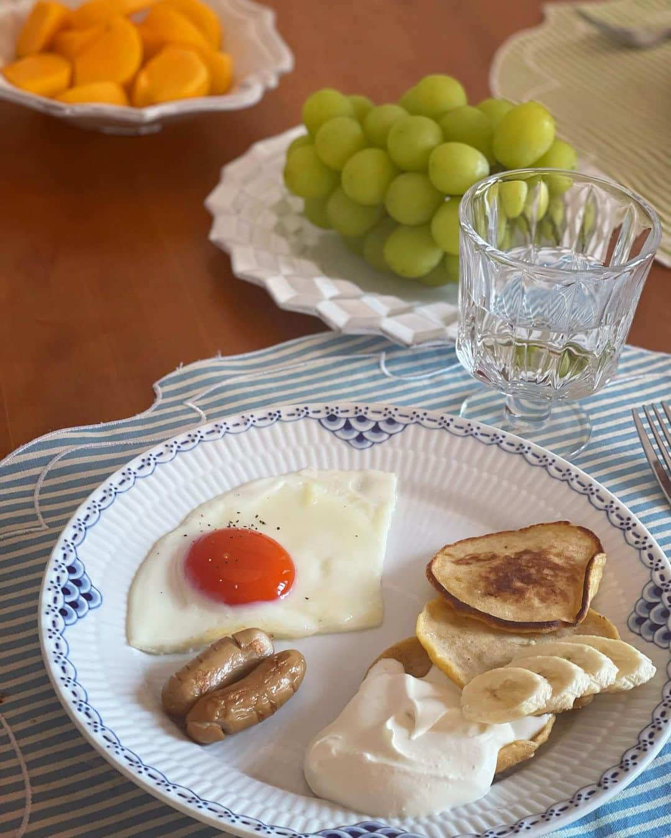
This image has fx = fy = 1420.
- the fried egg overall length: 10.5 cm
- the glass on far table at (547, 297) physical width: 7.3 cm
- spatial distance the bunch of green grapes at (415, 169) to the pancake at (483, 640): 26.5 cm
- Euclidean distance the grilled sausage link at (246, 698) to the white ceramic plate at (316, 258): 29.2 cm
